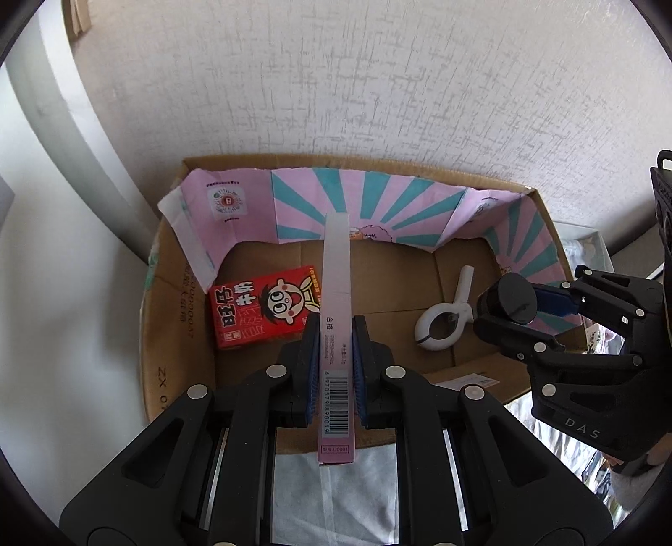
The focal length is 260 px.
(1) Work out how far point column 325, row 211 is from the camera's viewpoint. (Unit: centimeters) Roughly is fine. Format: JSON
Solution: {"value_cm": 20}
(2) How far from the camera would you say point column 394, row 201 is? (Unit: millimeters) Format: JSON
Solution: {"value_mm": 196}
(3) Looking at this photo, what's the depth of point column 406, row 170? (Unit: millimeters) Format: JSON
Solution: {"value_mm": 173}
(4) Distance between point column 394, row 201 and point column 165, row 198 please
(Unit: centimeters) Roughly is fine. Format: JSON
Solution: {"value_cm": 16}
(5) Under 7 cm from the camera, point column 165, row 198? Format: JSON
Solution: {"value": false}
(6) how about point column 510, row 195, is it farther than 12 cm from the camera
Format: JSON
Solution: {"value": true}
